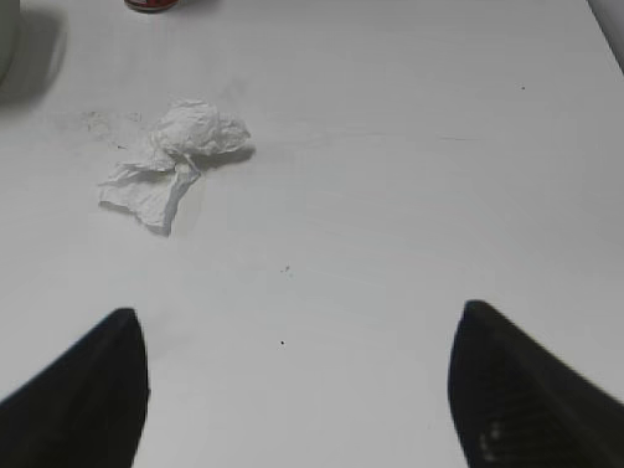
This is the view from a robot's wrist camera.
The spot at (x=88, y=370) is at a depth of 3.6in.
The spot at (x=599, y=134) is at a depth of 18.2in.
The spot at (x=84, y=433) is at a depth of 3.5in.
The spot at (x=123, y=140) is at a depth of 17.2in.
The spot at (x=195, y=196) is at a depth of 16.1in.
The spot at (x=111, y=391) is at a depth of 3.9in.
